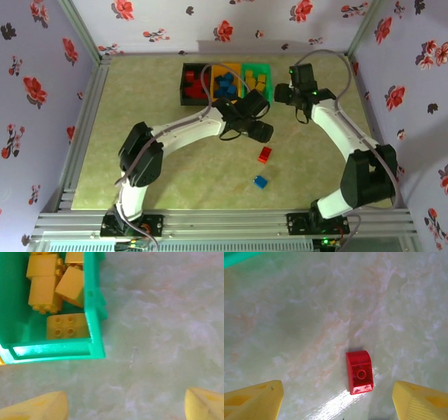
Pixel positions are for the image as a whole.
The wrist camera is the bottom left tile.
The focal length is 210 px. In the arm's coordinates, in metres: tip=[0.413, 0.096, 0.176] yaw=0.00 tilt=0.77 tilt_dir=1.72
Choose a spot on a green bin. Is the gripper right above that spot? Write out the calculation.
Green bin: at (93, 295)
Spot straight below the gripper: (146, 392)
Gap right in the picture ≈ -0.041 m
Gap up in the picture ≈ 0.091 m
Picture right, in the arm's axes = (cos(yaw), sin(yaw)) = (cos(0.00), sin(0.00)) = (1.000, 0.000)
Picture up, in the arm's axes = (-sin(yaw), cos(yaw)) = (0.000, 1.000)
Move = gap right * picture right + gap up * picture up = -0.041 * (1.000, 0.000) + 0.091 * (0.000, 1.000) = (-0.041, 0.091) m
Target = tip + move = (0.413, 0.096) + (-0.041, 0.091) = (0.372, 0.187) m
Distance to move = sqrt((-0.041)^2 + 0.091^2) = 0.100 m
Lined up (within 0.02 m)? 0.100 >= 0.02, so no
